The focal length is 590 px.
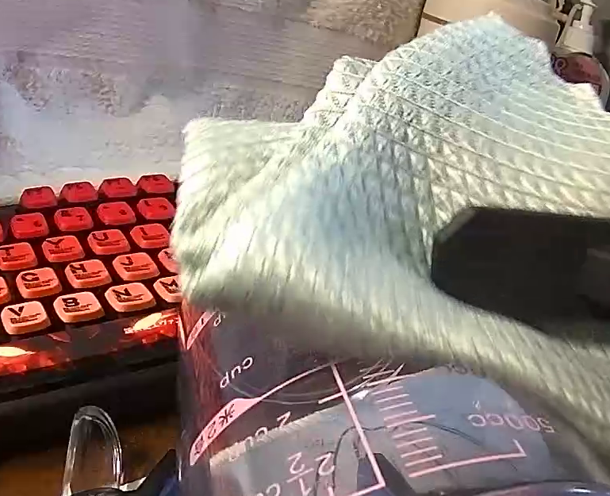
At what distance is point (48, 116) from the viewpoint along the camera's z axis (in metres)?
0.273

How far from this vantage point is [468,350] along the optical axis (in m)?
0.098

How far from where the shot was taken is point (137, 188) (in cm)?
26.7

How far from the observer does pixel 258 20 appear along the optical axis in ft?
1.072

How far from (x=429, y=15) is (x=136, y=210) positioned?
24.4 cm

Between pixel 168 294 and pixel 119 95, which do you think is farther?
pixel 119 95

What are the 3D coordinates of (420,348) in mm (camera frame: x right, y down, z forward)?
(20, 17, 98)

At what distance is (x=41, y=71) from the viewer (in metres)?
0.265

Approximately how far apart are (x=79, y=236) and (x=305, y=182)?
0.494 feet

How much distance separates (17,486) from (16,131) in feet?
0.596

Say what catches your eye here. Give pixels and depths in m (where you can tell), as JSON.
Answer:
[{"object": "clear plastic measuring cup", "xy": [362, 454]}, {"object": "pale green waffle cloth", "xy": [410, 224], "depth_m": 0.104}]

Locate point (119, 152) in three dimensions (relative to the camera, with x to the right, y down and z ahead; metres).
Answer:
(-0.094, -0.051, 0.290)

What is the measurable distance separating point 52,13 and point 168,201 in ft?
0.359

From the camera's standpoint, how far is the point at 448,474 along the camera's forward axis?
80 millimetres

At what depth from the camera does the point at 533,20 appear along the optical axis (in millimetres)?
342

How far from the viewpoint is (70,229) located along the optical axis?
0.225 metres
